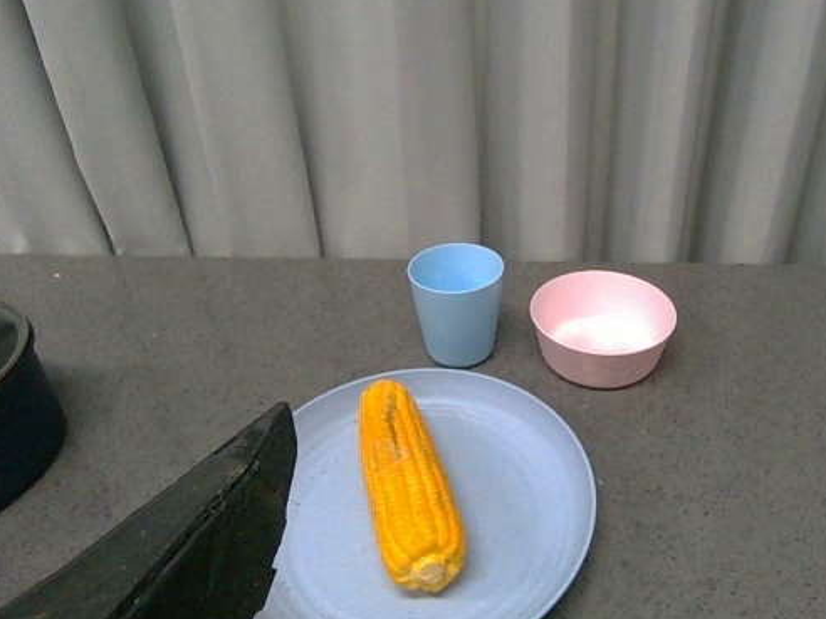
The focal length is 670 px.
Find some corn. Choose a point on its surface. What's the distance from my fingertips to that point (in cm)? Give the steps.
Where the fingertips would meet: at (555, 420), depth ≈ 10.0 cm
Corn: at (413, 512), depth ≈ 36.9 cm
Forward = object depth − fingertip depth = 36.9 − 10.0 = 26.9 cm
Right of the fingertips ≈ -5.7 cm
Down from the fingertips ≈ 11.2 cm
Total distance = √(forward² + right² + down²) = √(26.9² + (-5.7)² + 11.2²) = 29.7 cm
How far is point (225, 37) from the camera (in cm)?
58.6
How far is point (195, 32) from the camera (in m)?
0.580
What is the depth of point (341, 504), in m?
0.432
